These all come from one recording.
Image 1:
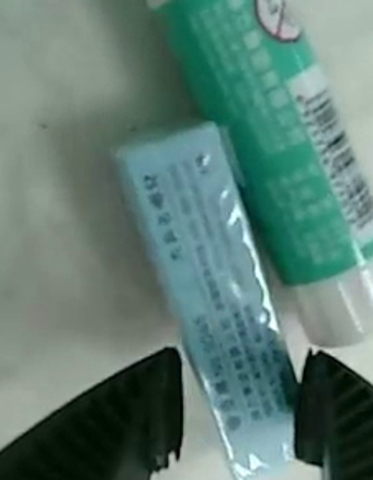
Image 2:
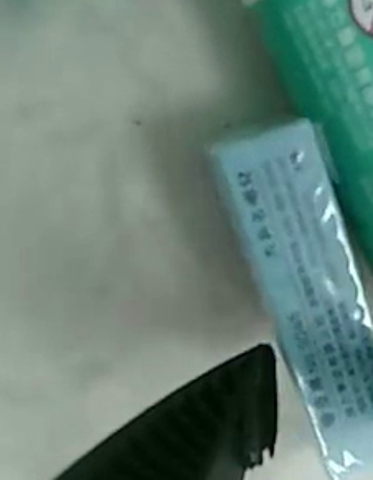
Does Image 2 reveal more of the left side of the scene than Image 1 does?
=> yes
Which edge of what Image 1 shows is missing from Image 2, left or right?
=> right
